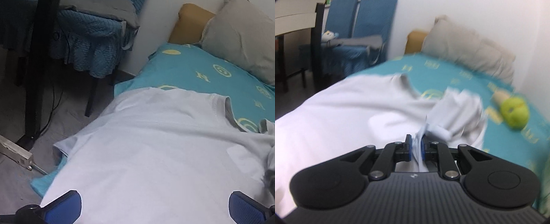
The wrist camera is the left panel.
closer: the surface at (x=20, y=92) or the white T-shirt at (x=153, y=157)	The white T-shirt at (x=153, y=157).
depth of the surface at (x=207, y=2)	1042mm.
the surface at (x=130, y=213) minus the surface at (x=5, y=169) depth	-429mm.
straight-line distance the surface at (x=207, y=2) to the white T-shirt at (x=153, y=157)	1020mm.
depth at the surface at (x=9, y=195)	578mm.
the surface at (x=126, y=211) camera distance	216mm.
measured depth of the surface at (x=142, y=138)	321mm.
